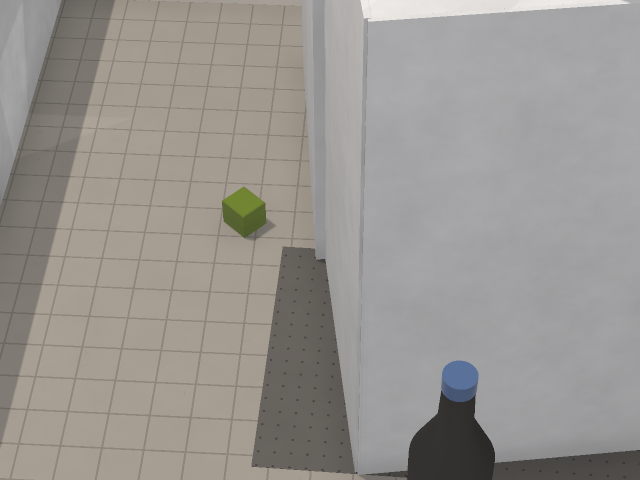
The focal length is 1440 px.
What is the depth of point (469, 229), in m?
1.214
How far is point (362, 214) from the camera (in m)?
1.192
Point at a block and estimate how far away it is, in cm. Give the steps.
Position in the image: (244, 212)
Opposite edges: (232, 194), (256, 229)
Size in pixels = √((256 − 232)² + (229 − 194)²) = 42 px
Real size ≈ 5.0 cm
Depth = focal length × real size / size in pixels = 1440 × 5.0 / 42 = 171.4 cm
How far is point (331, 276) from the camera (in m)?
1.592
